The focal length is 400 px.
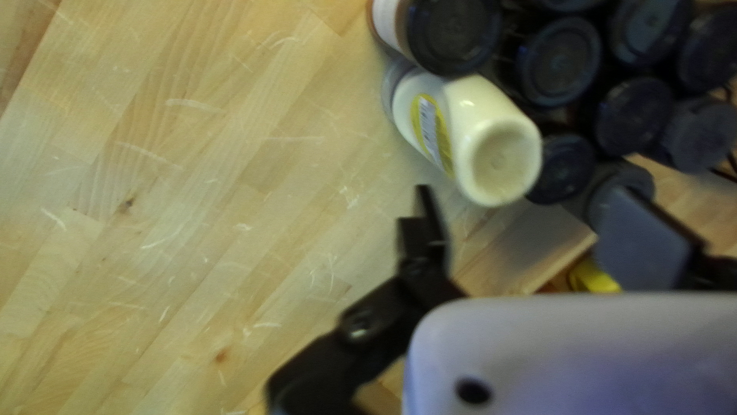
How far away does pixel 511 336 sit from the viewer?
0.267 feet

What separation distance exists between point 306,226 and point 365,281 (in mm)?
81

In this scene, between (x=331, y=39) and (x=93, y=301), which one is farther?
(x=93, y=301)

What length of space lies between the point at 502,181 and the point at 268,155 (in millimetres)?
180

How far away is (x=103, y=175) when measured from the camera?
0.287 m

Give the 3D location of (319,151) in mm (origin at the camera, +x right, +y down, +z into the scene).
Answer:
(-31, -37, 305)

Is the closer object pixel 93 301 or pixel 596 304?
pixel 596 304

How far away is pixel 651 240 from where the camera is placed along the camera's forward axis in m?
0.131

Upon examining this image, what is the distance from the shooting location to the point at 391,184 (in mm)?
327

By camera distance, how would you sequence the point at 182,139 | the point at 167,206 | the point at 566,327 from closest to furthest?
the point at 566,327, the point at 182,139, the point at 167,206

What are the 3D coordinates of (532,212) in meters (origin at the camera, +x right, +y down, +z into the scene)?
(0.153, 0.010, 0.360)

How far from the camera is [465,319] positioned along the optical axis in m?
0.088

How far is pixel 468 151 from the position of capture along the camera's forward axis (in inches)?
6.78

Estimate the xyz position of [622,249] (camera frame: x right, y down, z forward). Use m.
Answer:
(0.095, 0.018, 0.147)

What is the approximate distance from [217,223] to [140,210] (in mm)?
56

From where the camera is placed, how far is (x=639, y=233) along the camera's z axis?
13.6 centimetres

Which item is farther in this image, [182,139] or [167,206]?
[167,206]

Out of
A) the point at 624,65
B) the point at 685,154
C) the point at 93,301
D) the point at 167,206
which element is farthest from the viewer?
the point at 93,301

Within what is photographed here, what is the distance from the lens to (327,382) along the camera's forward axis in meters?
0.093

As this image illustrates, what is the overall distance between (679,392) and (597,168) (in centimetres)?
18.5

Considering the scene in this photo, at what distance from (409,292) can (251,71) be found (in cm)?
21.2

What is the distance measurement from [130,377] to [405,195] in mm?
311

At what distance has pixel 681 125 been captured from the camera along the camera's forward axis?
21.2cm
